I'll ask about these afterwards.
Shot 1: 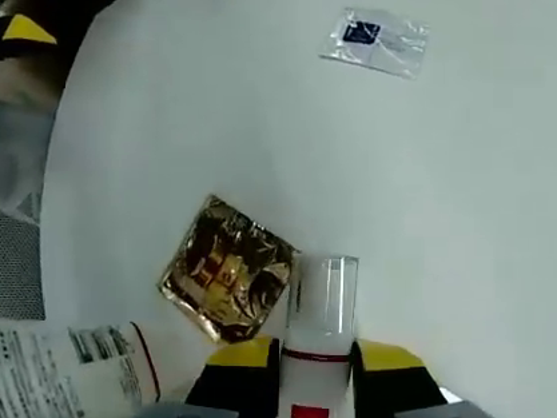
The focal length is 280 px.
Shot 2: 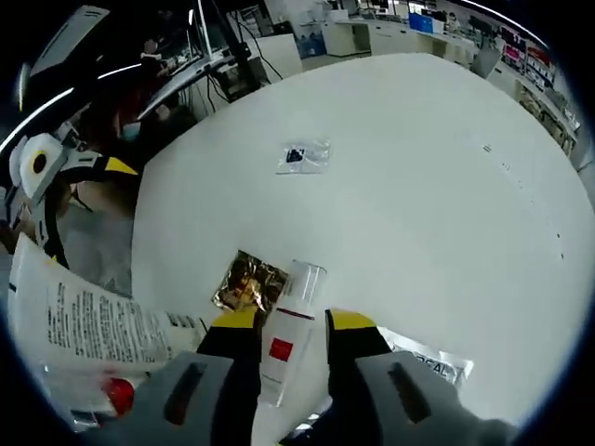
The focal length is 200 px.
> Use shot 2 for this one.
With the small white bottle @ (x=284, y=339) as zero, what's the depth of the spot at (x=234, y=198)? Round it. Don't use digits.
Five inches.
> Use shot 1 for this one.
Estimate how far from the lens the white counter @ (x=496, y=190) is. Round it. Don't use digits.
Four inches.
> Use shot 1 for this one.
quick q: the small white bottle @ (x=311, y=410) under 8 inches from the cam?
Yep.
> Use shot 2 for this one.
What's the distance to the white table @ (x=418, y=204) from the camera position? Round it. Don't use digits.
Seven inches.
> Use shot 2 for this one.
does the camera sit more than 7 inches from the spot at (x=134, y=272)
Yep.
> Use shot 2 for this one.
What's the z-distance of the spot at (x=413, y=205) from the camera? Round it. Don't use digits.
Seven inches.
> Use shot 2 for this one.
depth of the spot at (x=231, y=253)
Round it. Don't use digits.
Eight inches.
